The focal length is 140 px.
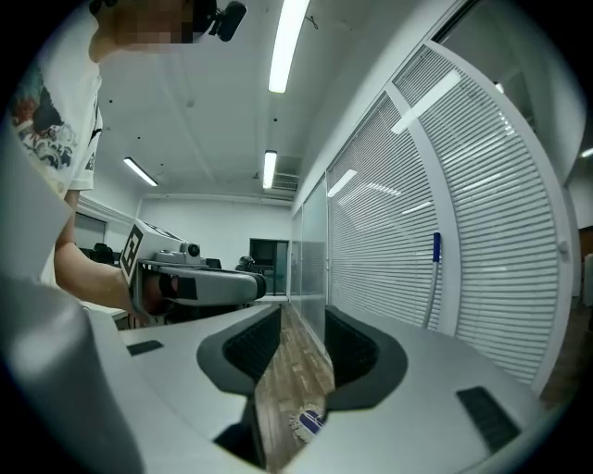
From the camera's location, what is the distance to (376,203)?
97.5 cm

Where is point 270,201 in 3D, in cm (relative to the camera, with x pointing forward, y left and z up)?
(420.8, 92.3, 119.9)

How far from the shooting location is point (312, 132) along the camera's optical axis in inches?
101.27

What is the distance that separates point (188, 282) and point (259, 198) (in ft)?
14.464

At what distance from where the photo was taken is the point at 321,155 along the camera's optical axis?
6.909 feet

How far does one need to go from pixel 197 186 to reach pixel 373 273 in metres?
5.120

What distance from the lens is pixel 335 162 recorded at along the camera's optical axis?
166.2cm

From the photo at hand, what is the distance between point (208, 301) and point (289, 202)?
4362mm

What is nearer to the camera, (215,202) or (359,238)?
(359,238)

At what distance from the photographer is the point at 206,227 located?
3.845m

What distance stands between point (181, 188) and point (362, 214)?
5.249 m

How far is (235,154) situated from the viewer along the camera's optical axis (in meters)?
3.026

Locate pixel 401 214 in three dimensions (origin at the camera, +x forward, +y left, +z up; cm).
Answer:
(75.2, -63.3, 16.0)

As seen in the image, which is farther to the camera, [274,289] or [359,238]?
[274,289]

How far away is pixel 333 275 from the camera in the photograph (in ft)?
5.259

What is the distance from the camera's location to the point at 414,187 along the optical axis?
0.649m

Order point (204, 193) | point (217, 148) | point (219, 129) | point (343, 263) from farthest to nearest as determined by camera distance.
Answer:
point (204, 193) → point (217, 148) → point (219, 129) → point (343, 263)
